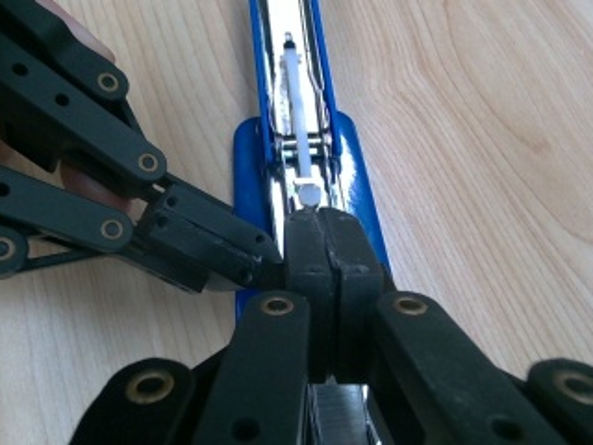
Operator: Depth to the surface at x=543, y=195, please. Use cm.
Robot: Roughly 16 cm.
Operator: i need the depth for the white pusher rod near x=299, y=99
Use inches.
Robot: Roughly 5 in.
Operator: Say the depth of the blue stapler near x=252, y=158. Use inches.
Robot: Roughly 6 in.
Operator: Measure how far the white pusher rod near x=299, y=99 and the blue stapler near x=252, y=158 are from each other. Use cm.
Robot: Roughly 3 cm.
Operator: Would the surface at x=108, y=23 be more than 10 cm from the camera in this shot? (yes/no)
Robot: Yes.
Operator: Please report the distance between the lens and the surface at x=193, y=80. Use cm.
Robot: Roughly 18 cm.
